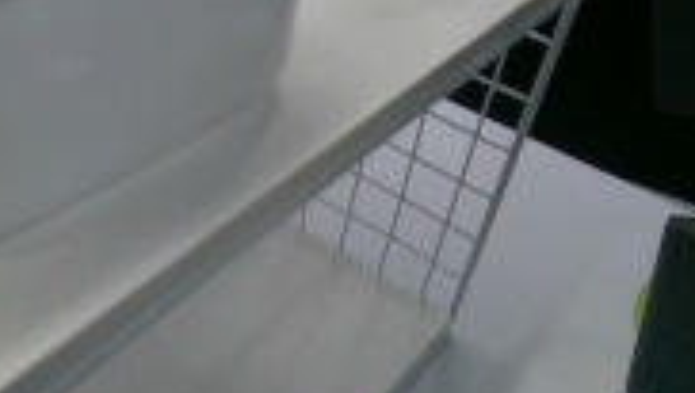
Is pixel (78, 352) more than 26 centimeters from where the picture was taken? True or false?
false
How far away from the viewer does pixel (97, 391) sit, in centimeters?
about 34.8 centimeters
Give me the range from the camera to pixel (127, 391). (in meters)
about 0.352 meters
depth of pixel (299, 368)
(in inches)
about 15.1 inches
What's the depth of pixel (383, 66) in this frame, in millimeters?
about 232 millimeters
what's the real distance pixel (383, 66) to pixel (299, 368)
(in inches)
about 7.5 inches
